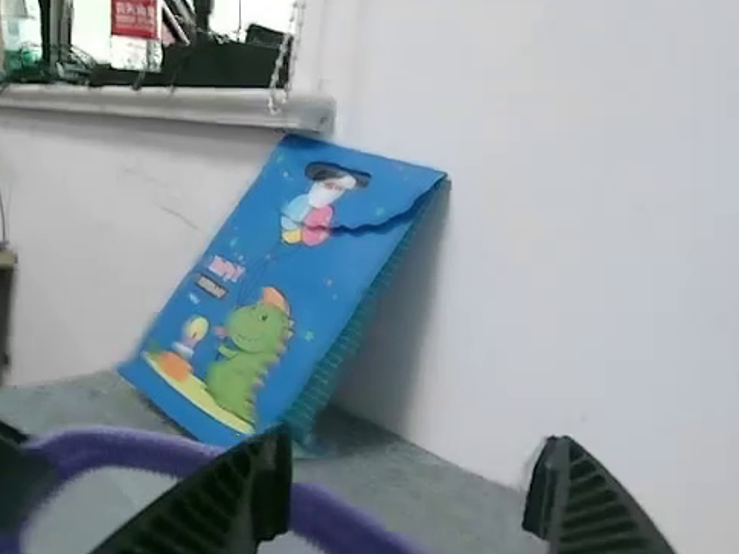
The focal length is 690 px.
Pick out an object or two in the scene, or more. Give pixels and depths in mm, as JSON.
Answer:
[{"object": "blue gift bag", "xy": [293, 299], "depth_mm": 528}]

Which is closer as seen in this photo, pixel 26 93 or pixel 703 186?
pixel 703 186

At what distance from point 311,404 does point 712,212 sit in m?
0.287

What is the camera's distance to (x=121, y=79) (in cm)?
81.9

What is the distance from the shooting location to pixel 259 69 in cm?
67.1

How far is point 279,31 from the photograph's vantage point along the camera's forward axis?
29.78 inches

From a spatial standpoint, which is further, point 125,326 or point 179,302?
point 125,326

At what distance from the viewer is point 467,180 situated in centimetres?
51.5

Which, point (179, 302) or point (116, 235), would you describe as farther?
point (116, 235)

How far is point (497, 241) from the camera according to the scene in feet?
1.640

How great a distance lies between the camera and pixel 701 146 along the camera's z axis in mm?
410

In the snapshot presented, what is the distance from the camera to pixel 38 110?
3.243ft

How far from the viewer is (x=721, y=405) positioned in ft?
1.338

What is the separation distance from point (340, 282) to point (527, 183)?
0.495ft

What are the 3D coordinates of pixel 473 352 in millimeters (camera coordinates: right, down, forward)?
(78, 57, 518)

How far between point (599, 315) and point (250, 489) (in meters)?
0.387

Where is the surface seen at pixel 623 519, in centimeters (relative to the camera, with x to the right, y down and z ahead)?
(3.6, 3.5, 9.8)

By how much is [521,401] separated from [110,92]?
0.582 m
